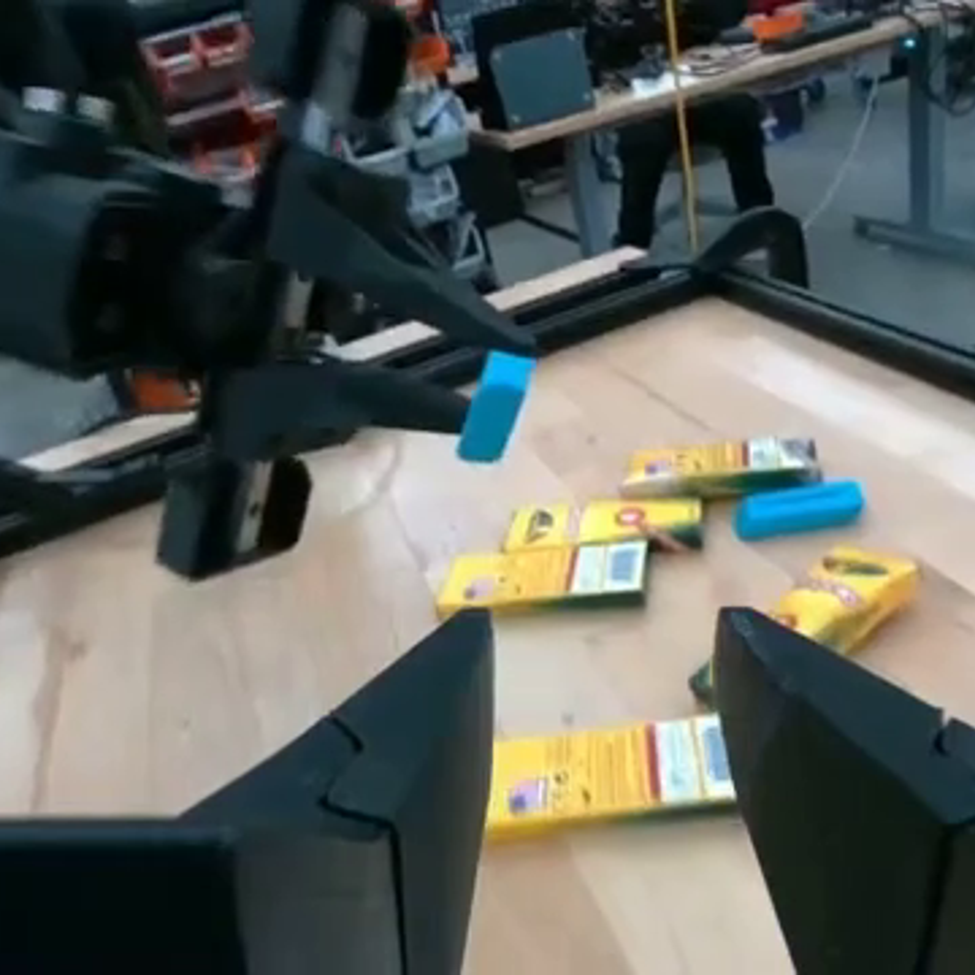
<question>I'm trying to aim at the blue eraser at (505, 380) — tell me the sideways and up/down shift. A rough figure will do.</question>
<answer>left by 14 mm and up by 1 mm</answer>
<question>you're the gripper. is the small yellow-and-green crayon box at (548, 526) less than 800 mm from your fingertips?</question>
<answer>yes</answer>
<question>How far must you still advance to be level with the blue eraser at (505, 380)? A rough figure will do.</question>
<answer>~135 mm</answer>
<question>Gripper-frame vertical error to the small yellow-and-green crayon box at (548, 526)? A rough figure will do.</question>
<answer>down by 115 mm</answer>
